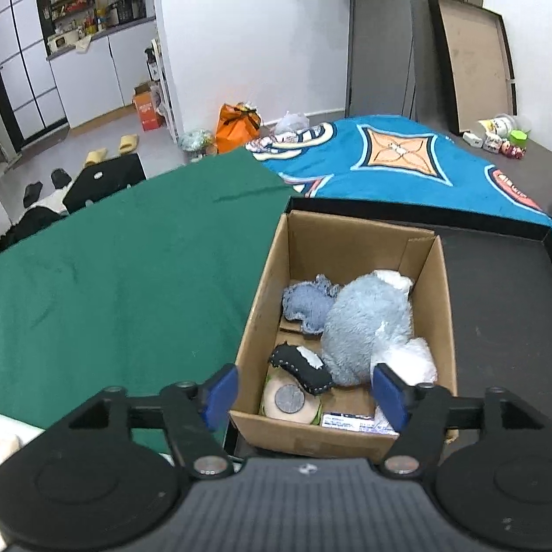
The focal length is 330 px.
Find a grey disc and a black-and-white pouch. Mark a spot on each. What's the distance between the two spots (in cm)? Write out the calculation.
Grey disc: at (288, 399), depth ~ 25.4 cm
Black-and-white pouch: at (302, 370), depth ~ 24.7 cm
Offset in the image plane ~ 2.9 cm
Depth offset = 25.4 - 24.7 = 0.7 cm
Distance = sqrt(offset in the image plane**2 + depth offset**2) = sqrt(2.9**2 + 0.7**2) = 3.0 cm
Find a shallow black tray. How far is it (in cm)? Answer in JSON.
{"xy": [507, 306], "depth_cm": 35.4}
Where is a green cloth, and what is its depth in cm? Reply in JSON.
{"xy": [113, 272], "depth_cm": 41.7}
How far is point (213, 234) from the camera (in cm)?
45.4
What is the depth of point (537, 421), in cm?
6.8
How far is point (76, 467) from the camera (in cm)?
4.8
